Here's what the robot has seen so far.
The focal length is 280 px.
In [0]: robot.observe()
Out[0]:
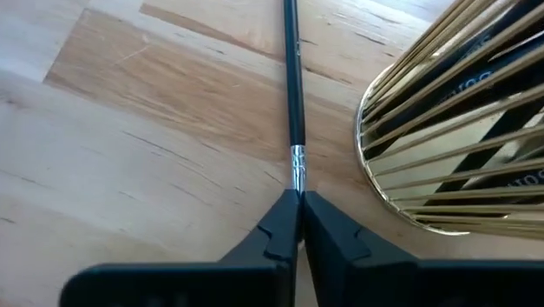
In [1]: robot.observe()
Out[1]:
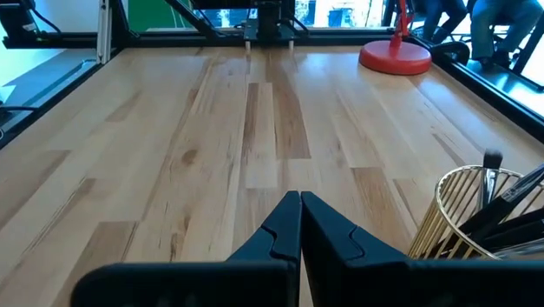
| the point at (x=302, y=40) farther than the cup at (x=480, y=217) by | 0.543 m |
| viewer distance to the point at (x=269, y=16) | 0.677 m |
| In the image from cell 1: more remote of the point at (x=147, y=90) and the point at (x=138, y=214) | the point at (x=147, y=90) |
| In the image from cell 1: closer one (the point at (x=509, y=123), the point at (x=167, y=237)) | the point at (x=167, y=237) |
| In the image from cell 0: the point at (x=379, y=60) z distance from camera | 0.122 m |
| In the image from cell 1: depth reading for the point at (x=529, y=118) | 0.396 m |
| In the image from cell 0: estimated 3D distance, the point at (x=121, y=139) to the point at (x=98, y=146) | 0.009 m |
